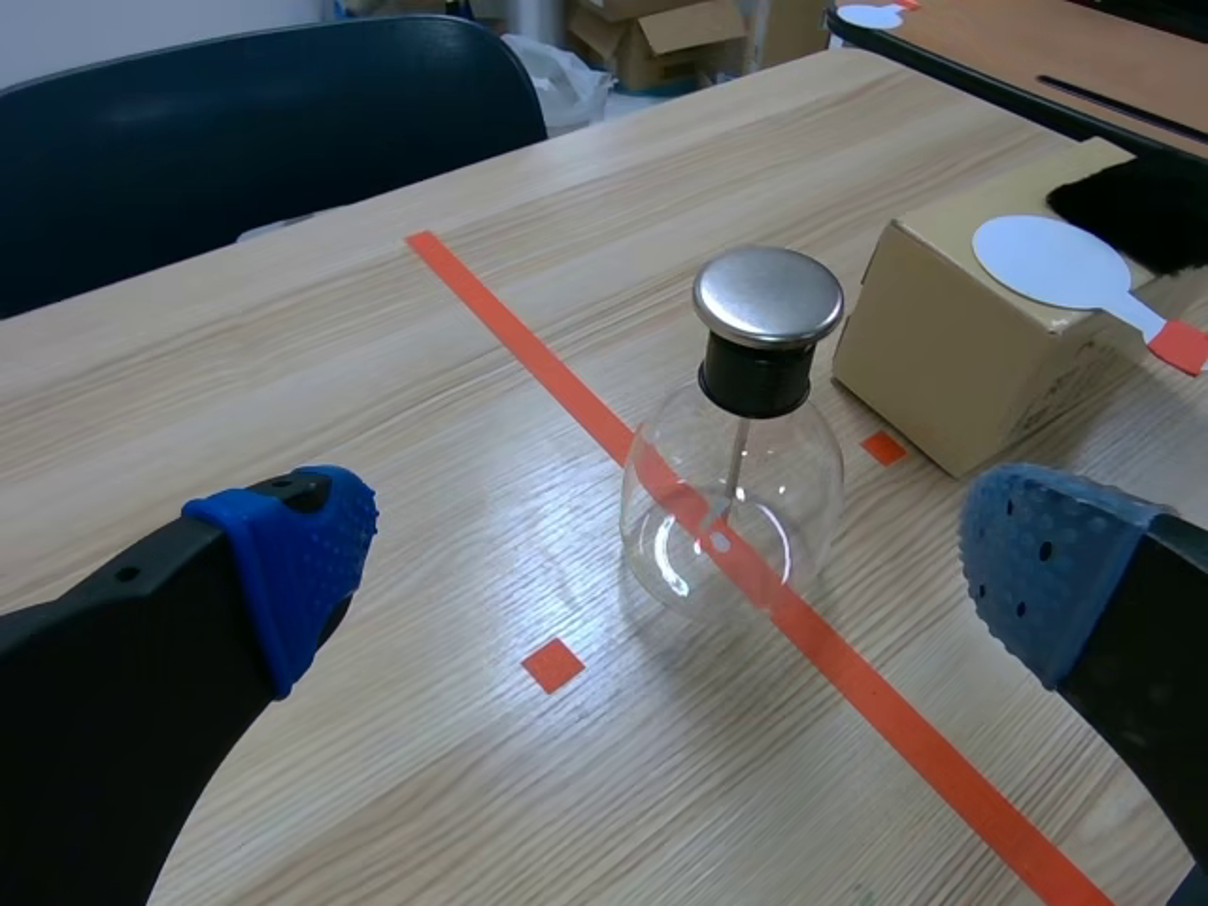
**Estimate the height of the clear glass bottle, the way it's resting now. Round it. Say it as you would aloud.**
fifteen centimetres

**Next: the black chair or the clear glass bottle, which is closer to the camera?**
the clear glass bottle

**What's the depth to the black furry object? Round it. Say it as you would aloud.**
thirty-six centimetres

